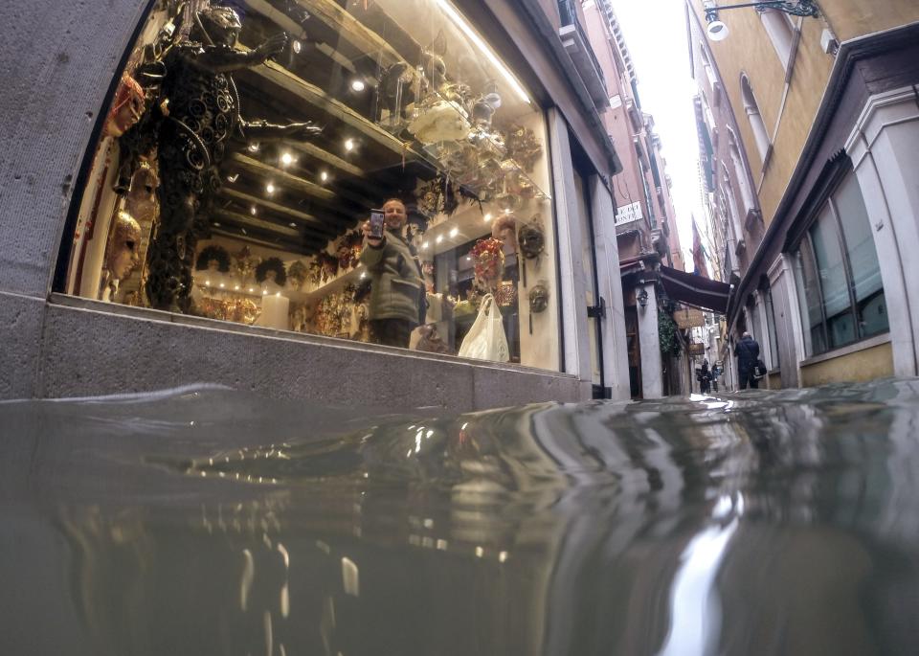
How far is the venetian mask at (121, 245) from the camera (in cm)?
218.4
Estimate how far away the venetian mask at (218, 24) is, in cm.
238.9
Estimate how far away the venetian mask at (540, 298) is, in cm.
494.1
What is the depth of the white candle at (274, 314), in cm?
250.2
